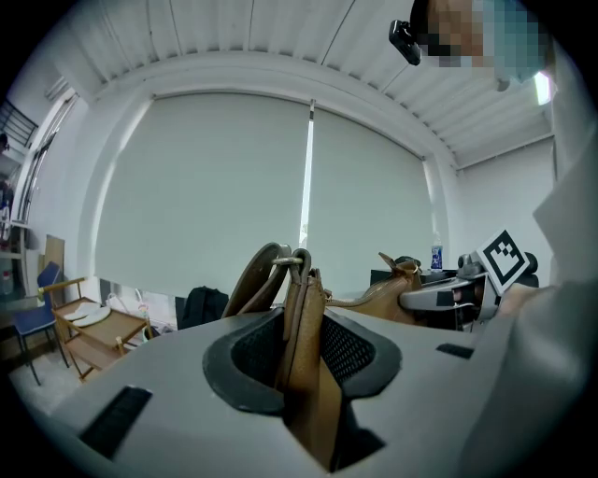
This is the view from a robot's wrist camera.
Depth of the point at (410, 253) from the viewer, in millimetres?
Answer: 1283
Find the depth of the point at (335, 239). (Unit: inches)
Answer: 41.4
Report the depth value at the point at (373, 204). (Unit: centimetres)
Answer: 118.7
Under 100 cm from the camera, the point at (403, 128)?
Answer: nope
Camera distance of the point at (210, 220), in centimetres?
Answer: 84.2
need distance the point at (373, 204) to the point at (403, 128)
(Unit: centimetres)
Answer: 120.4
